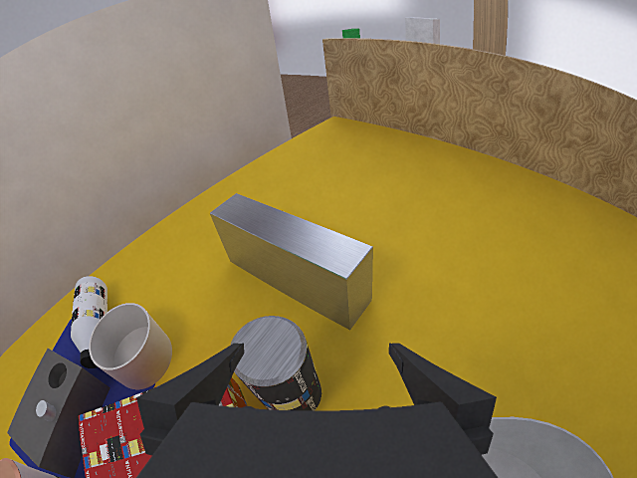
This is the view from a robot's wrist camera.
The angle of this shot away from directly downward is 48°.
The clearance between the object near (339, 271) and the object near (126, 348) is 15.5 cm.
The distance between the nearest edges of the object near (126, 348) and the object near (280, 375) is 14.0 cm.
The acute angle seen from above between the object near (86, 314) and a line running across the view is 61°.
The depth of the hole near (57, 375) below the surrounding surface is 2.0 cm.
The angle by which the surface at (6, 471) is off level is 0°.
